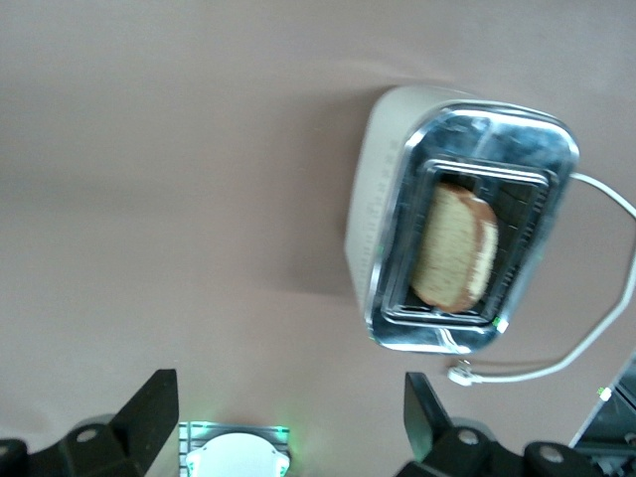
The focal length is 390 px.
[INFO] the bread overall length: 0.103 m
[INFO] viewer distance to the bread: 0.314 m
